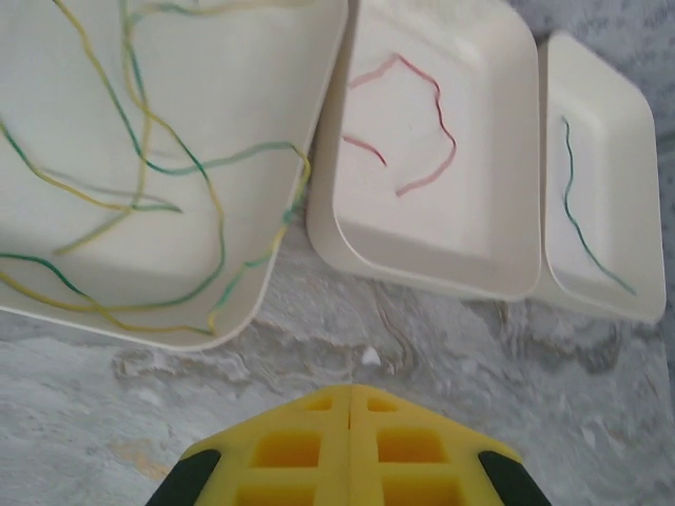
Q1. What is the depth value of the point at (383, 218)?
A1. Approximately 17.4 in.

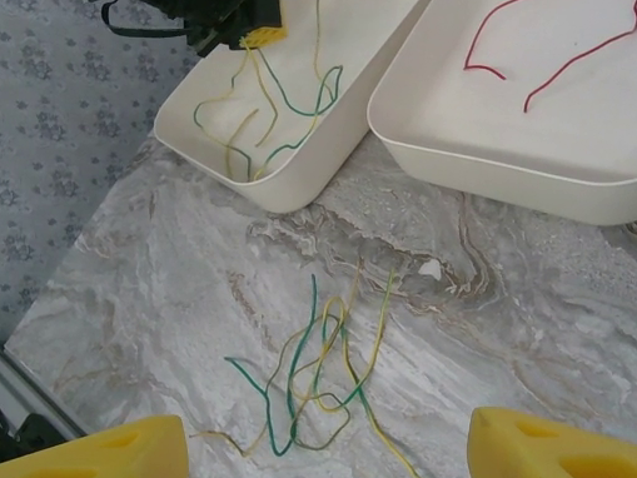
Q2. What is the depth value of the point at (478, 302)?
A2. Approximately 15.6 in.

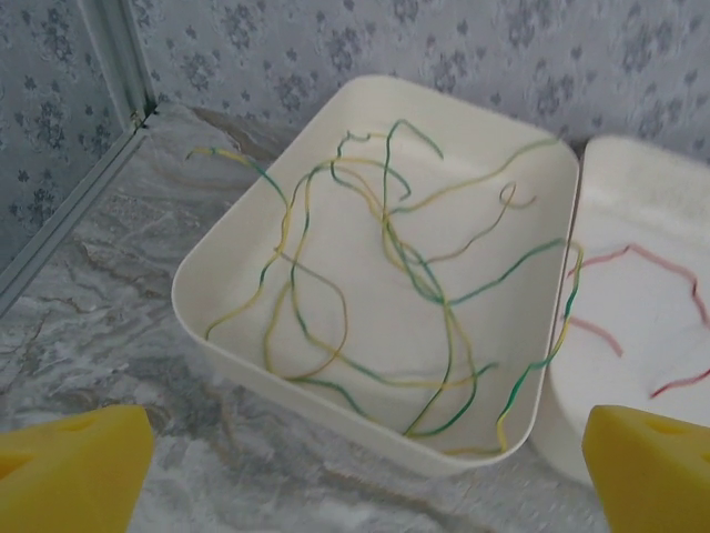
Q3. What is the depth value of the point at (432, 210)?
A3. Approximately 18.4 in.

